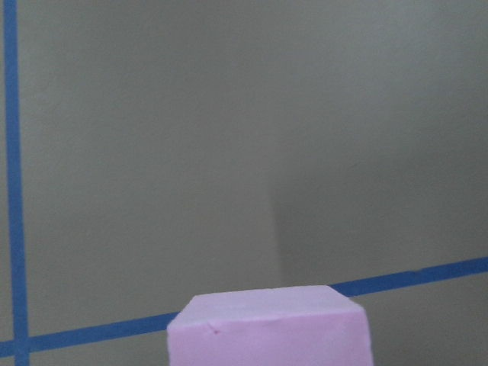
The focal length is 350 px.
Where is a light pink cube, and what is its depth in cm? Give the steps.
Pixel: (306, 325)
Edge pixels: (168, 325), (367, 325)
Span in pixels = 367 - 168 = 199 px
True span: about 7.3 cm
Distance from the camera = focal length * true span / span in pixels = 350 * 7.3 / 199 = 12.8 cm
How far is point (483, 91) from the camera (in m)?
0.286
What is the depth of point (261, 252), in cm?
26.4
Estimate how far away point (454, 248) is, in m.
0.266
